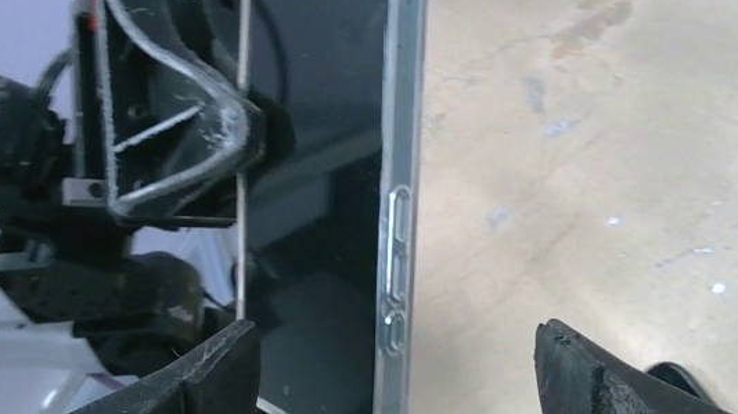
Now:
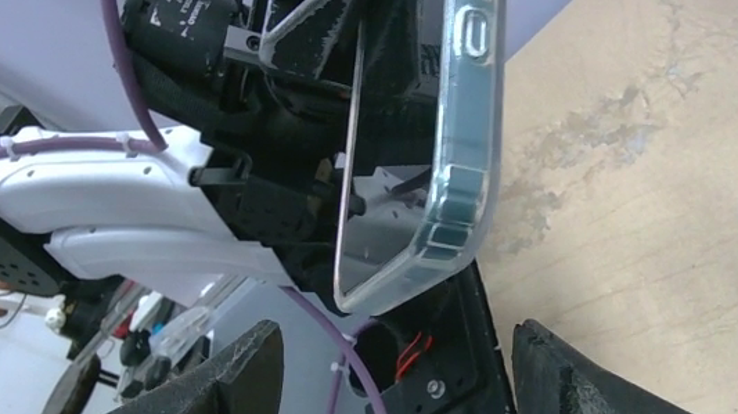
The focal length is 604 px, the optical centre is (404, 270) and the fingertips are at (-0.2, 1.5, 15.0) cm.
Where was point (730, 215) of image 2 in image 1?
[480, 230]
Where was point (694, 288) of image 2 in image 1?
[464, 298]
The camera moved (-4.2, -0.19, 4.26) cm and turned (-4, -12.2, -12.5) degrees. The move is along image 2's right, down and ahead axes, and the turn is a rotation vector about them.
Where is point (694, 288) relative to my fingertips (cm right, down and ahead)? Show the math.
In image 1: (464, 298)
Lens distortion: small
Without the rotation = (464, 298) rotated by (4, 12.2, 12.5) degrees = (594, 284)
Parallax in x = 594 − 694 = -100 px
Pixels from centre = 594 − 404 = 190 px
Depth = (focal length × move right − pixels from centre × move ahead) / parallax = (604 × (-4.2) − 190 × 4.26) / (-100) = (-2536.8 − 809.4) / (-100) = -3346.2 / (-100) = 33.5 cm
Right of the camera = (x − centre x) × depth / focal length = (694 − 404) × 33.5 / 604 = 16.1 cm
Down from the camera = (y − centre y) × depth / focal length = (288 − 270) × 33.5 / 604 = 1.0 cm
From the fingertips = (right, down, depth) − fingertips = (16.1, 1.0, 33.5) − (-0.2, 1.5, 15.0) = (16.3, -0.5, 18.5) cm
Would the fingertips close on that exact spot? no
